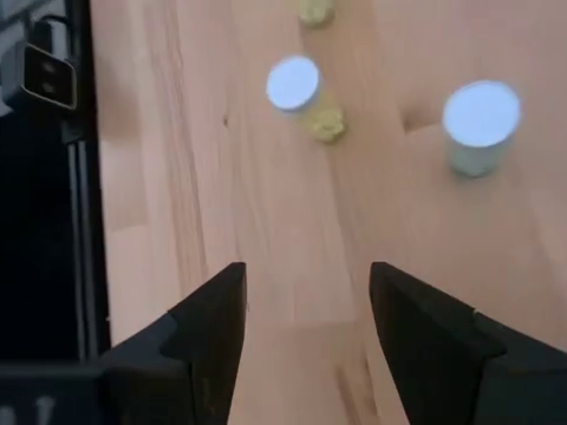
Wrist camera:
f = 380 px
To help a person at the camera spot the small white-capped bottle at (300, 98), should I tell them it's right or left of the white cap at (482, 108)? left
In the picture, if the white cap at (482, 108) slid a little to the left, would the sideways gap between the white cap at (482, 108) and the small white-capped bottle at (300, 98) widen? no
